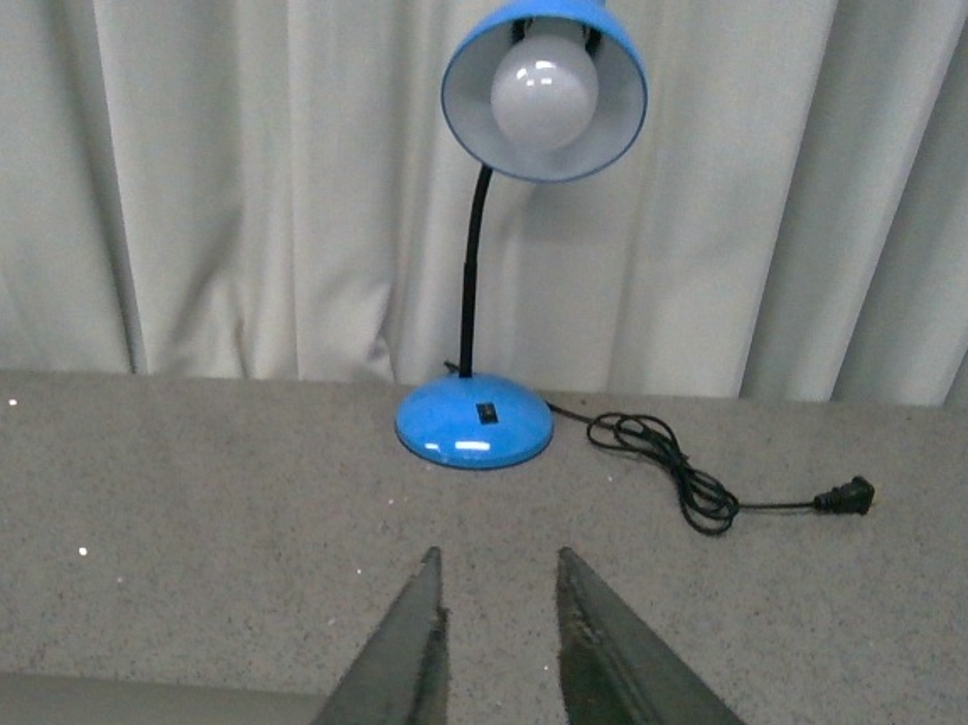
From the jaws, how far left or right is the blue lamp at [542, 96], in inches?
2.0 inches right
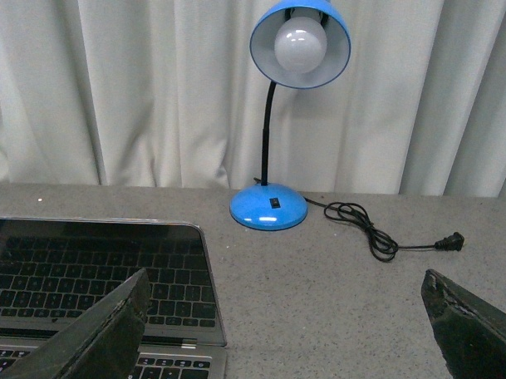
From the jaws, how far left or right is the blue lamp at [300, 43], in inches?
1.7 inches right
